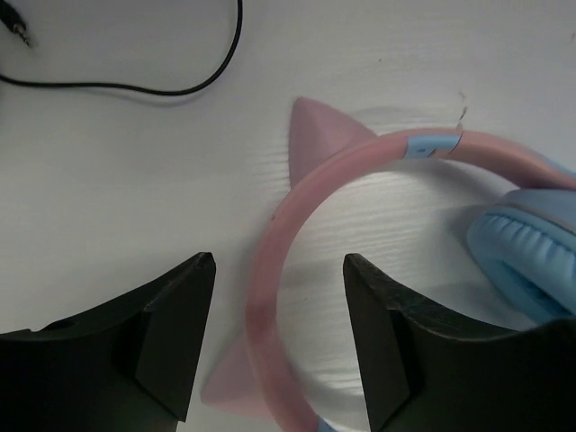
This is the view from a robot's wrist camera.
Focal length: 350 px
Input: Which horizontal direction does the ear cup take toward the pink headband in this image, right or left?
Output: Left.
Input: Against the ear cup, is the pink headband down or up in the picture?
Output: Up.
